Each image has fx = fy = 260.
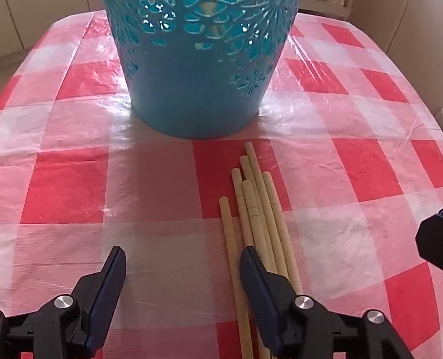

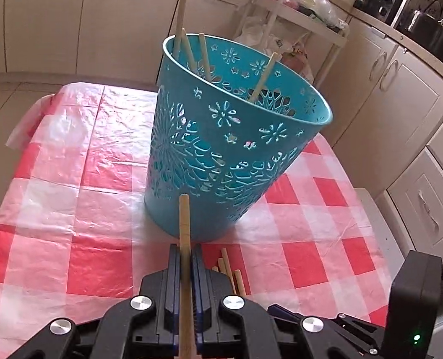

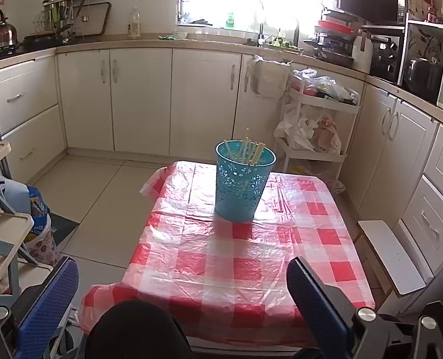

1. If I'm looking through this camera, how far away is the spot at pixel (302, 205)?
72.7 cm
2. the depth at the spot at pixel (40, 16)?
137.9 cm
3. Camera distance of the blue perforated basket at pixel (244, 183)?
57.0 cm
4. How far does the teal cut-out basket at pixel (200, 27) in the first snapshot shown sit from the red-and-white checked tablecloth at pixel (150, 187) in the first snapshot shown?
9.7 cm
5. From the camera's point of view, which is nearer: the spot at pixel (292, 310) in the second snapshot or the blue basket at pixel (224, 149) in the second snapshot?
The blue basket at pixel (224, 149) in the second snapshot
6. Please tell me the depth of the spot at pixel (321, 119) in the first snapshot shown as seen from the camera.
21.0 cm
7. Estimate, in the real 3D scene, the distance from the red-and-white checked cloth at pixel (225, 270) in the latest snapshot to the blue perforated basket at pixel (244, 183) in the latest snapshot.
19.4 cm
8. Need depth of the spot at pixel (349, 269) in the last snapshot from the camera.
52.8 cm
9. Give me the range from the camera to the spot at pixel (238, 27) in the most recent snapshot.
170.1 cm
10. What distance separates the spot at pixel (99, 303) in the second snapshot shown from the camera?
17.6 cm
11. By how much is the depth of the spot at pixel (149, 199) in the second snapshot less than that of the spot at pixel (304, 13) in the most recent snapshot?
138.2 cm
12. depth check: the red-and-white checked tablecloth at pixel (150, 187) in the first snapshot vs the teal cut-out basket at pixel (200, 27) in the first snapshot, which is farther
The red-and-white checked tablecloth
